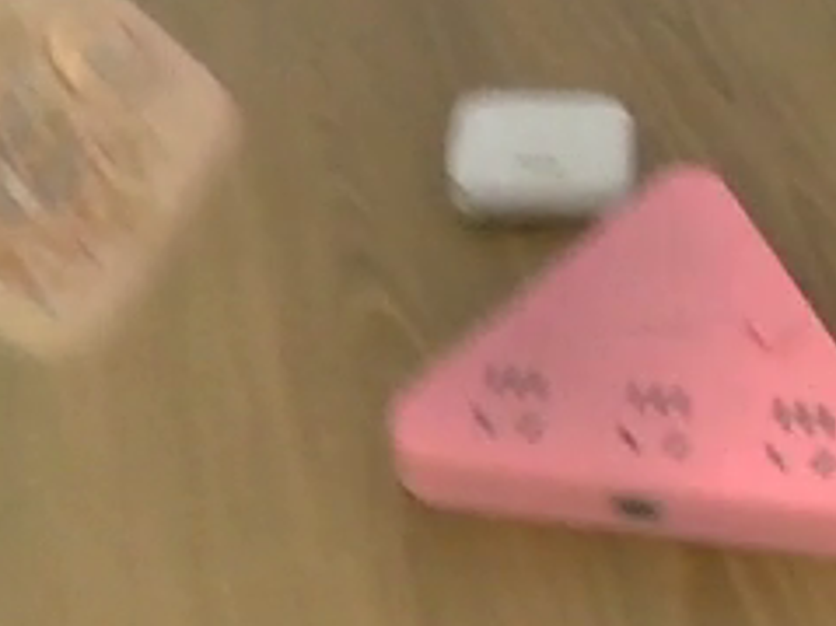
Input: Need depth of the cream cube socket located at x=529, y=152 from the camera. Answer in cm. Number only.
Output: 49.4
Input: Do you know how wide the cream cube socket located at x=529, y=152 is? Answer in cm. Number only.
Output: 6.7
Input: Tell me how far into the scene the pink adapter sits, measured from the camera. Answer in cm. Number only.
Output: 39.5
